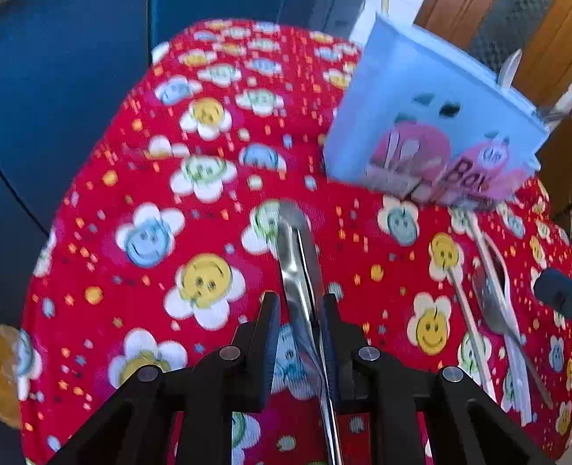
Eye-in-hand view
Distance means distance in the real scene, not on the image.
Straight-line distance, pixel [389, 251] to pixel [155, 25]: 58.6 centimeters.
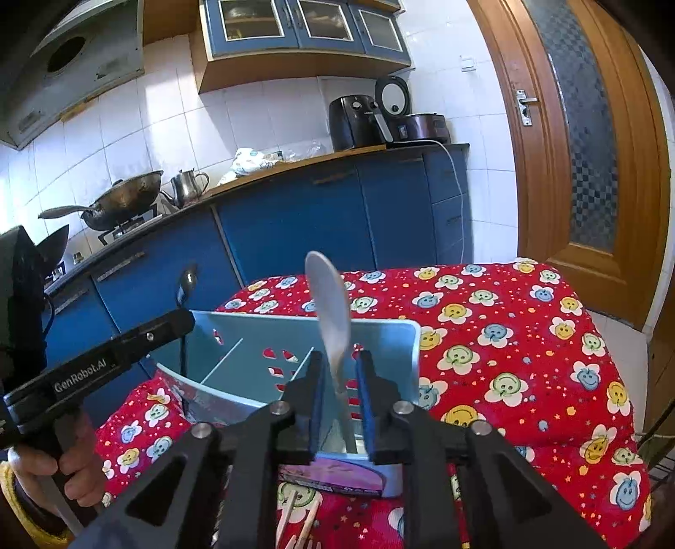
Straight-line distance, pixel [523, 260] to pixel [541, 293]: 11.7 centimeters.
